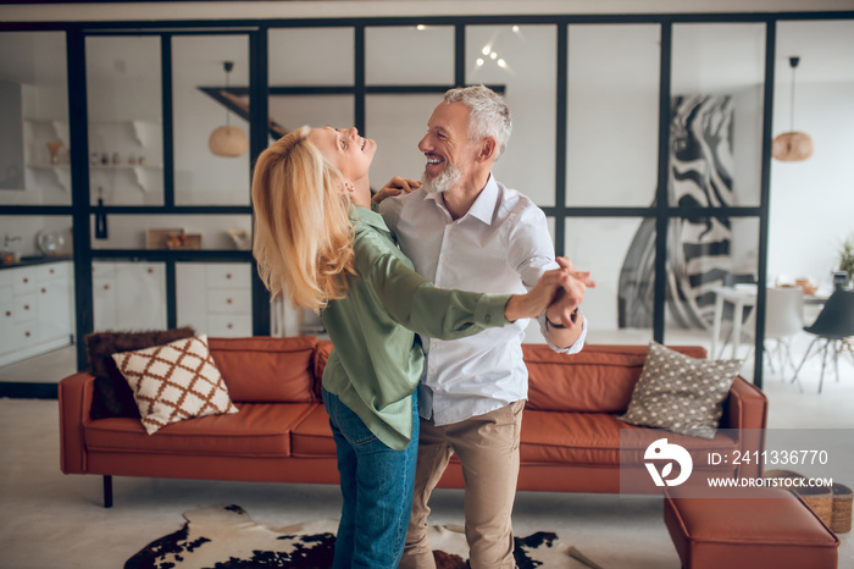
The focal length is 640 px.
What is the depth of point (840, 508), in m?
2.650
